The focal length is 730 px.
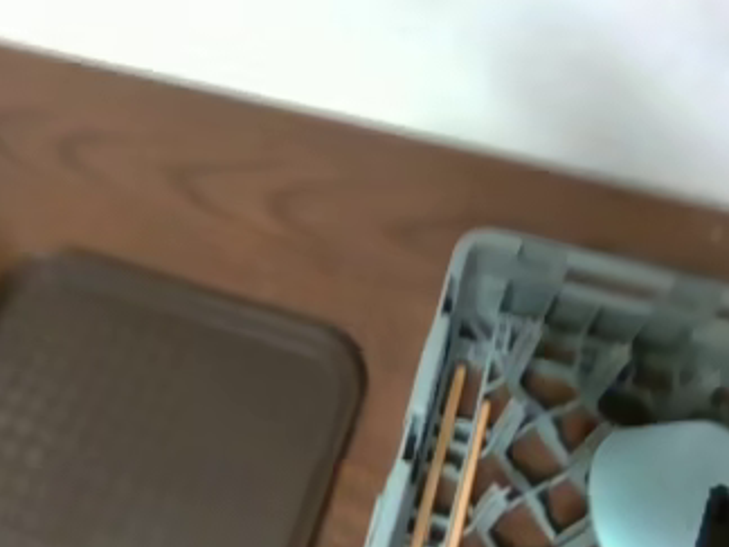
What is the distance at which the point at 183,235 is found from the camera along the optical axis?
0.595 m

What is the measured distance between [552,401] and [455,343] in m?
0.078

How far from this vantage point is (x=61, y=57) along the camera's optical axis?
0.702 metres

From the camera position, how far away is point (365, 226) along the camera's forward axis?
1.980ft

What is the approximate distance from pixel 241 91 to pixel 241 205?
131 mm

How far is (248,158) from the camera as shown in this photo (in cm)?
63.7

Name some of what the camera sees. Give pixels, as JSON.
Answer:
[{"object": "bowl", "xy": [689, 525]}]

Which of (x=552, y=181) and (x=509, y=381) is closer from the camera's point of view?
(x=509, y=381)

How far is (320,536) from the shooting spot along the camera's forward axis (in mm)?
472

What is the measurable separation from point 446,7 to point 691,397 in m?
0.324

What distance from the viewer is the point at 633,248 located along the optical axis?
59.6cm

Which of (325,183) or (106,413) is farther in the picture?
(325,183)

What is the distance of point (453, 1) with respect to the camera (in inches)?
20.88

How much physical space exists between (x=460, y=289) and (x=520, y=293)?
0.187 feet

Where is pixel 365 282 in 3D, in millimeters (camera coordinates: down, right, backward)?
(7, 0, -575)

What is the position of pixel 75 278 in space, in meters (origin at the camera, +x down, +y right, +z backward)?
(0.004, -0.230, -0.568)

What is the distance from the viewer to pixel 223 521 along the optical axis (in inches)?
18.74

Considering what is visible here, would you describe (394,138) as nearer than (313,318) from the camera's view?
No
